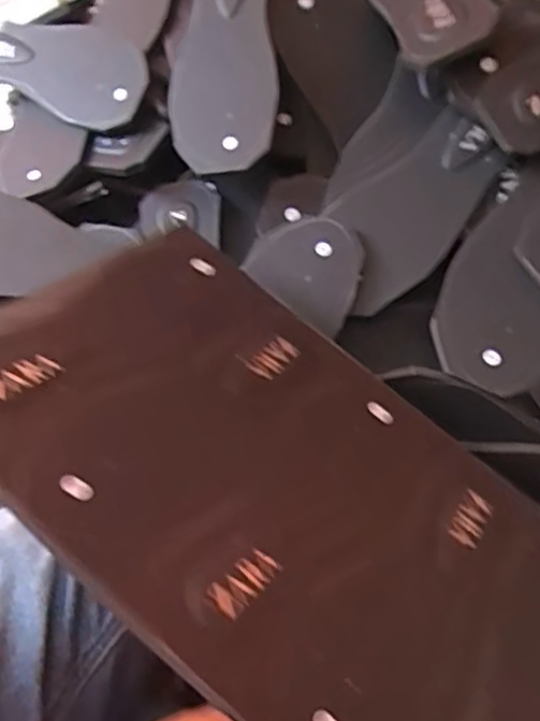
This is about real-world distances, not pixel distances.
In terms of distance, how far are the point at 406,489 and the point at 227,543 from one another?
136 mm

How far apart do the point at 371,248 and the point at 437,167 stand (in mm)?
88

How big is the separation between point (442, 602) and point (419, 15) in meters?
0.471

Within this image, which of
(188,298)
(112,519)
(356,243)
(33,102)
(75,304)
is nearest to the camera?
(112,519)

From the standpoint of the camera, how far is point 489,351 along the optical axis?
522 millimetres

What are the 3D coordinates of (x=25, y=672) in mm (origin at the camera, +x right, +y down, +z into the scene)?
(-141, 180, 358)

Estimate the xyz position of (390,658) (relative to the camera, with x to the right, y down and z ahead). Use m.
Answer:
(0.066, 0.163, 0.347)

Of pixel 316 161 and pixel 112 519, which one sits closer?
pixel 112 519

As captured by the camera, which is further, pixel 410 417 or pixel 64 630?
pixel 410 417

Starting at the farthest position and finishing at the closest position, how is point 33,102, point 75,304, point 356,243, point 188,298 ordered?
point 33,102, point 356,243, point 188,298, point 75,304

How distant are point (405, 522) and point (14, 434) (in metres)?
0.241

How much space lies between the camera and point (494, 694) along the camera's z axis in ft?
1.187

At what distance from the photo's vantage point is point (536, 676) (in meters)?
0.379

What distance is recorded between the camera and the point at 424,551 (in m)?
0.400

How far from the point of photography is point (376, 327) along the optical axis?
0.555m

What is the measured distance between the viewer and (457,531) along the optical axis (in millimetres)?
418

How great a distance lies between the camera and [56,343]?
38.9cm

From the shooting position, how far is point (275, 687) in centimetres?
30.7

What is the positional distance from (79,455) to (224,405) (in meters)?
0.103

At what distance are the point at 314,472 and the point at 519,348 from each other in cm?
22.0

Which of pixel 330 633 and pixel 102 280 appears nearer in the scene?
pixel 330 633

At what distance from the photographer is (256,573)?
343 millimetres

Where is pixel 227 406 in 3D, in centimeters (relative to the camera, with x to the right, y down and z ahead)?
(-2.8, 3.0, 41.4)
